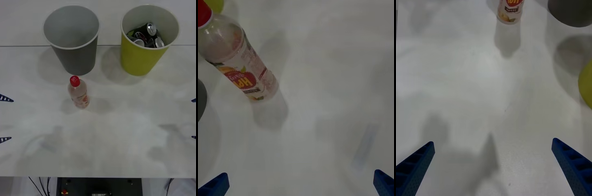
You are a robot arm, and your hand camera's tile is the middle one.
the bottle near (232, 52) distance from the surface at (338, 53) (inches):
9
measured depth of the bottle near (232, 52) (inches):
11
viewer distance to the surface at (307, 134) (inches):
14
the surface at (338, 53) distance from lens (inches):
16
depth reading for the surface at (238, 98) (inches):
16
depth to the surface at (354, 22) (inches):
17
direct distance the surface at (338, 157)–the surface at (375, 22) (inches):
11
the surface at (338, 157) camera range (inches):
13
